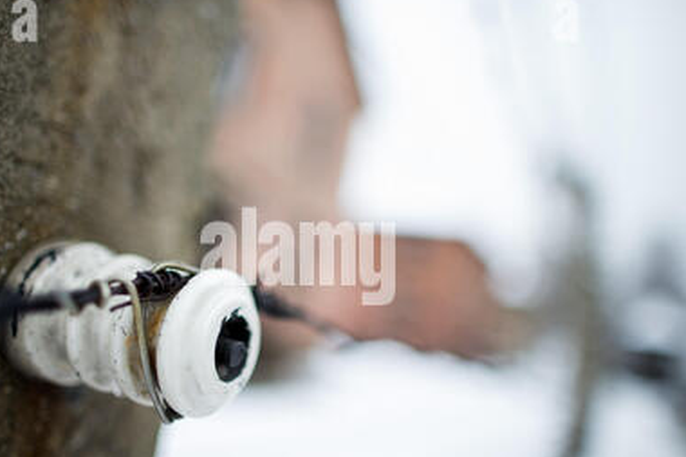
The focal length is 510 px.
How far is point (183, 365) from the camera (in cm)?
12.6
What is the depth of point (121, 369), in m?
0.136
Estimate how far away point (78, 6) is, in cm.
17.0
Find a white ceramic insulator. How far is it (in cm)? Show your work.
Pixel: (116, 333)
Edge pixels: (8, 284), (257, 356)
Size in pixels = √((257 - 8)² + (356 - 284)²) = 259 px
True size ≈ 7.0 cm
Depth = focal length · true size / size in pixels = 510 · 7.0 / 259 = 13.8 cm
